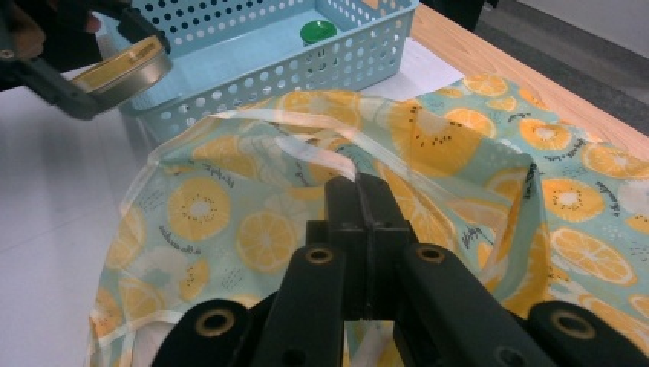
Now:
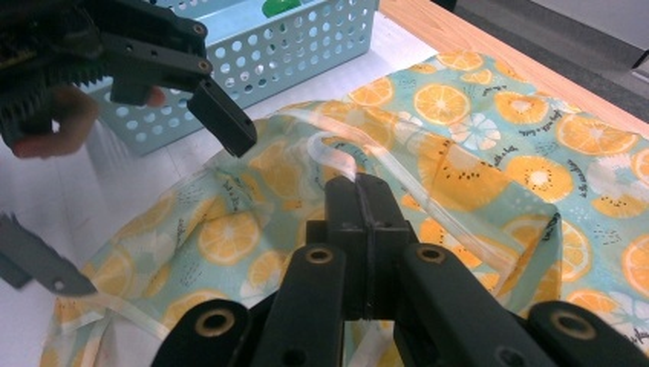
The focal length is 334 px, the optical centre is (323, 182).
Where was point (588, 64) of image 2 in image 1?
[611, 81]
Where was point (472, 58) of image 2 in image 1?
[497, 84]
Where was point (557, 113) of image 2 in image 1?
[581, 142]
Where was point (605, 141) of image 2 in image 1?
[631, 167]
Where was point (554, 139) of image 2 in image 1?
[581, 164]
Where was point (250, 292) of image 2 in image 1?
hidden
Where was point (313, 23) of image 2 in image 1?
[348, 49]
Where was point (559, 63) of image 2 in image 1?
[581, 79]
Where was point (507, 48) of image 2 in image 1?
[532, 72]
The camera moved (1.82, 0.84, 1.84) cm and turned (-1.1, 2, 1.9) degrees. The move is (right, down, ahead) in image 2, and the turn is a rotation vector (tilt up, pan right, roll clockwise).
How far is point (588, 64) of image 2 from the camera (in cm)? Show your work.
Same point in image 1: (611, 81)
Lens distortion: small
With the camera's turn undone = (611, 81) rotated by (1.1, -2, -1.9) degrees = (589, 68)
Shift in y = 68 − 64 = 4 px, too small to triangulate
Depth ≈ 132.3 cm
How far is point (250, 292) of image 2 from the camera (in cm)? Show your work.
Same point in image 1: hidden, so can't triangulate
Depth ≈ 22.5 cm
